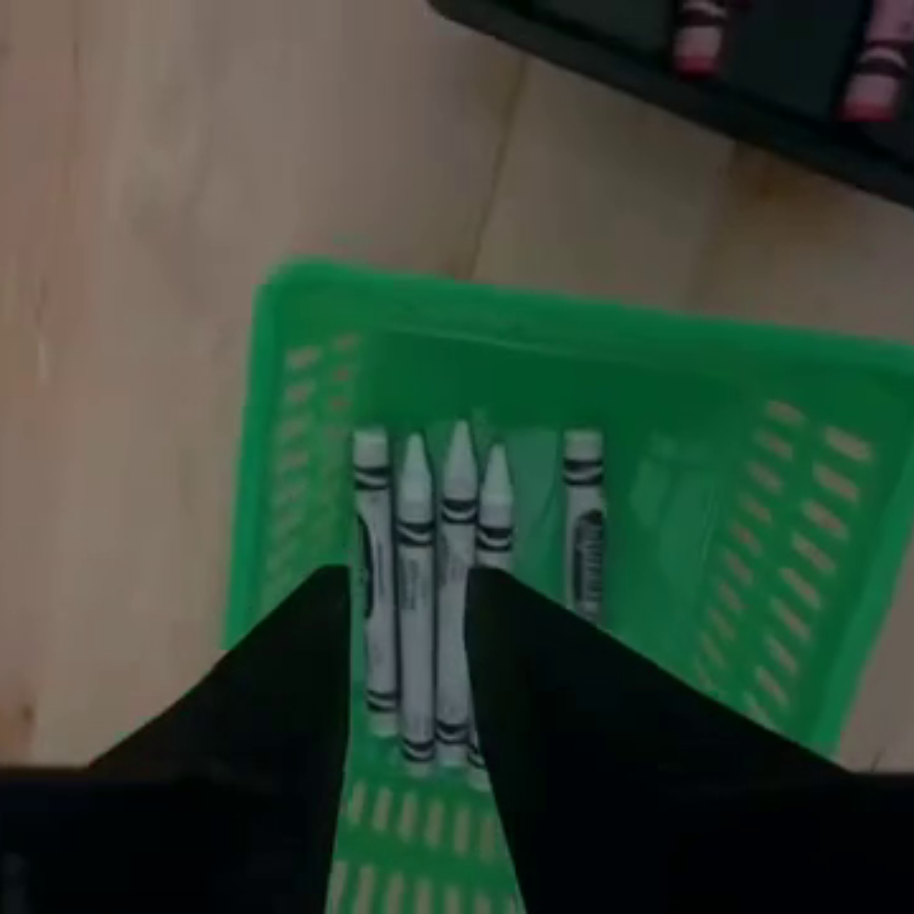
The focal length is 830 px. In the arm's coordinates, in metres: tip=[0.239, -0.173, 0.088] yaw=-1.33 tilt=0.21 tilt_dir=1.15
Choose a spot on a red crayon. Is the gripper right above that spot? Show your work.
Red crayon: pixel (882, 90)
Where the gripper would land: (446, 462)
Error right in the image ≈ 0.083 m
Error up in the image ≈ 0.079 m
Image right, in the arm's axes = (cos(yaw), sin(yaw)) = (cos(-1.33), sin(-1.33)) = (0.238, -0.971)
Image up, in the arm's axes = (-sin(yaw), cos(yaw)) = (0.971, 0.238)
Move = error right × image right + error up × image up = 0.083 × (0.238, -0.971) + 0.079 × (0.971, 0.238) = (0.096, -0.062) m
New position = tip + move = (0.239, -0.173) + (0.096, -0.062) = (0.335, -0.235) m
Length of the move = √(0.096² + (-0.062)²) = 0.114 m
Lined up (within 0.02 m)? 0.114 ≥ 0.02, so no
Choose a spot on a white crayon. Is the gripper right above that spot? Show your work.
White crayon: pixel (374, 496)
Where the gripper would land: (446, 462)
Error right in the image ≈ -0.017 m
Error up in the image ≈ -0.008 m
Image right, in the arm's axes = (cos(yaw), sin(yaw)) = (cos(-1.33), sin(-1.33)) = (0.238, -0.971)
Image up, in the arm's axes = (-sin(yaw), cos(yaw)) = (0.971, 0.238)
Move = error right × image right + error up × image up = -0.017 × (0.238, -0.971) + (-0.008) × (0.971, 0.238) = (-0.012, 0.015) m
New position = tip + move = (0.239, -0.173) + (-0.012, 0.015) = (0.227, -0.158) m
Length of the move = √((-0.012)² + 0.015²) = 0.019 m
Lined up (within 0.02 m)? 0.019 < 0.02, so yes
